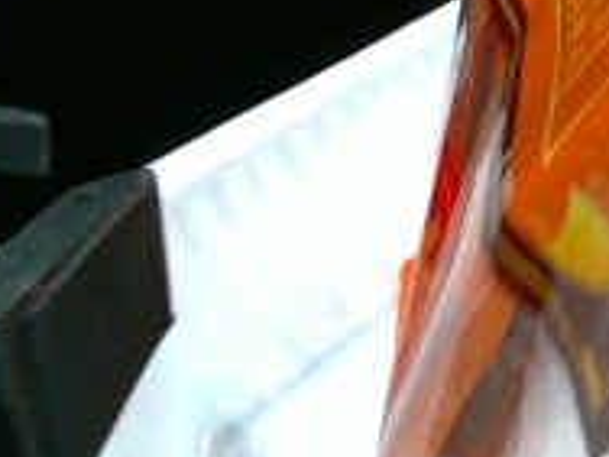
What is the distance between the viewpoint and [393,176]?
10.76 inches

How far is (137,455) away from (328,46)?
43.51 inches

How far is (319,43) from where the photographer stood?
127.5cm

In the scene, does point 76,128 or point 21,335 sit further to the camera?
point 76,128

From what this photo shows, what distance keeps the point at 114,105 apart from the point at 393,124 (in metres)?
0.908

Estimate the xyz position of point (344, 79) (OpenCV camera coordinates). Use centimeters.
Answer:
(2.7, -9.7, 45.3)

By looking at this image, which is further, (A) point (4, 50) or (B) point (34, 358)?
(A) point (4, 50)

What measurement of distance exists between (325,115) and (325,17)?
106.9cm

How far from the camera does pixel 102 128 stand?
1.105 m

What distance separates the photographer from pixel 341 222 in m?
0.267

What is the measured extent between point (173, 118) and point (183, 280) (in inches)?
37.97

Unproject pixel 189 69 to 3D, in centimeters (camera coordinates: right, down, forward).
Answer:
(-18.3, -25.8, 115.1)

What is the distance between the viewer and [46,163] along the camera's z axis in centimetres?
28.3

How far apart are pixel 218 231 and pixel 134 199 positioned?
14.6cm

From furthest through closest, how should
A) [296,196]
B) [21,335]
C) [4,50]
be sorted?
[4,50] → [296,196] → [21,335]

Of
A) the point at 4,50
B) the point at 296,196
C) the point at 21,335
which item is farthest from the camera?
the point at 4,50

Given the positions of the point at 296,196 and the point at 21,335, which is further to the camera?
the point at 296,196

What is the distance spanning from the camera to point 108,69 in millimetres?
1073

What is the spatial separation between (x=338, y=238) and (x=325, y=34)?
1.069m

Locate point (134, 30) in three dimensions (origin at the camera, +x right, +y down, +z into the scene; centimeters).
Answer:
(-25.2, -29.8, 107.3)

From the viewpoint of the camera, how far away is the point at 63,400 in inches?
2.99

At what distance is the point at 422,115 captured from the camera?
27.2 centimetres

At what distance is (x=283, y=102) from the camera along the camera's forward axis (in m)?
0.450
